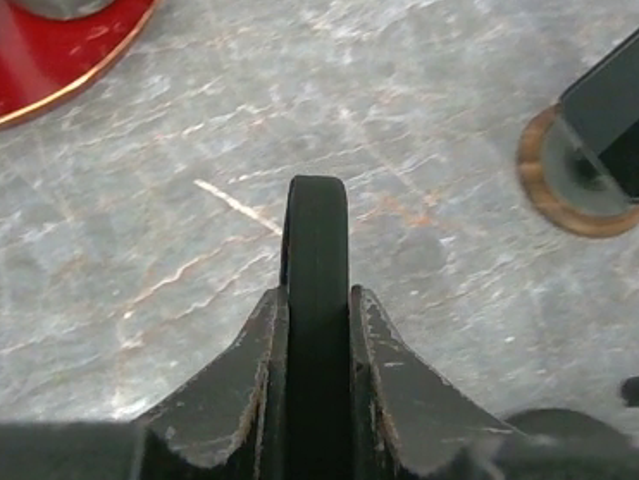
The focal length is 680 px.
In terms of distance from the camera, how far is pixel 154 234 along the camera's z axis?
0.388 meters

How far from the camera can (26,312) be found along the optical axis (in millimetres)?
368

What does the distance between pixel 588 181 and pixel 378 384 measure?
0.366 meters

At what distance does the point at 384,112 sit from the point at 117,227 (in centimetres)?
17.7

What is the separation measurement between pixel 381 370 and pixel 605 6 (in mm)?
461

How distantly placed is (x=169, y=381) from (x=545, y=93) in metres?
0.300

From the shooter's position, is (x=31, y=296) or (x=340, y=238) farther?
(x=31, y=296)

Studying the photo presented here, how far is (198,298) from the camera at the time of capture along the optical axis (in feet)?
1.249

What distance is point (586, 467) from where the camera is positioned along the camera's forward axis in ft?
0.108

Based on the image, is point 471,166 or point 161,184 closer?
point 161,184

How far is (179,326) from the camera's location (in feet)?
1.232

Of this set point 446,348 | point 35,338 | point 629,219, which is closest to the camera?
point 35,338

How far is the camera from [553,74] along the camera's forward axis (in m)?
0.449

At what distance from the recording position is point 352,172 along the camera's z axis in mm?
413

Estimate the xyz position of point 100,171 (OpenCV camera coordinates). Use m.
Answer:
(-0.127, -0.040, 0.394)

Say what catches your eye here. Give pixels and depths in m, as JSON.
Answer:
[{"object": "red tray", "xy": [99, 31], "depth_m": 0.412}, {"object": "black phone", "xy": [317, 238], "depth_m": 0.132}]

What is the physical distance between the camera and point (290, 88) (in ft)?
1.387

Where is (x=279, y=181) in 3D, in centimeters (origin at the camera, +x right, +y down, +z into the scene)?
(-2.4, -3.5, 40.5)
